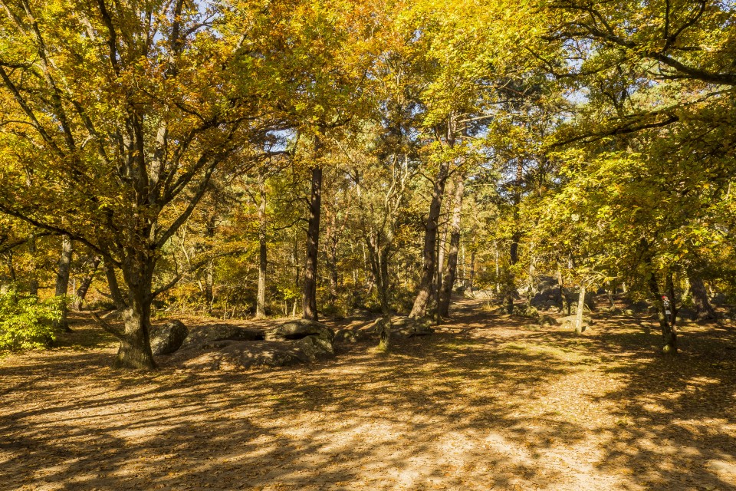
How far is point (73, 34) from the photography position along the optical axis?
32.2ft

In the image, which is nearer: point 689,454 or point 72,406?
point 689,454

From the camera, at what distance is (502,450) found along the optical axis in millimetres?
6133

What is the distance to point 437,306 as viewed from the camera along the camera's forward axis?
70.1ft

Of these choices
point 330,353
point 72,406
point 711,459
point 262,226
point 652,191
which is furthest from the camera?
point 262,226

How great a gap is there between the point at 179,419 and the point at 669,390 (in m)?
11.3

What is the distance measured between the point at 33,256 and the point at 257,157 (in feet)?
28.8

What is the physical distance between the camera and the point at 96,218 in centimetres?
918

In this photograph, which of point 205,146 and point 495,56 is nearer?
point 495,56

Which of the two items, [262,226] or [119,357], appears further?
[262,226]

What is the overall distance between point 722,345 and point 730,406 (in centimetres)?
878

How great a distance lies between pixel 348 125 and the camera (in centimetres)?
1469

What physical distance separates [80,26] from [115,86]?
8.46 feet

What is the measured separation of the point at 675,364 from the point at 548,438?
27.2ft

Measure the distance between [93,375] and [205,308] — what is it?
14238mm

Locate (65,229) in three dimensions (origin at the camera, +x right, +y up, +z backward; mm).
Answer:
(-7707, 420, -9562)

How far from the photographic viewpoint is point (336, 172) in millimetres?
26578

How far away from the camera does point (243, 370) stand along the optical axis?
1161 centimetres

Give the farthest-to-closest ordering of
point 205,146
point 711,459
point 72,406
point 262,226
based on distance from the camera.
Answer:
point 262,226
point 205,146
point 72,406
point 711,459

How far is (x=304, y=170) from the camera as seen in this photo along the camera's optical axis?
1712 centimetres

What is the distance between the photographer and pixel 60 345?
1420 cm

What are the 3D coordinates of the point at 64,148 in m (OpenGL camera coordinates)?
(-8.16, 2.61, -10.09)

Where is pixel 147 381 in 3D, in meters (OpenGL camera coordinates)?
(-5.94, -3.67, -10.12)
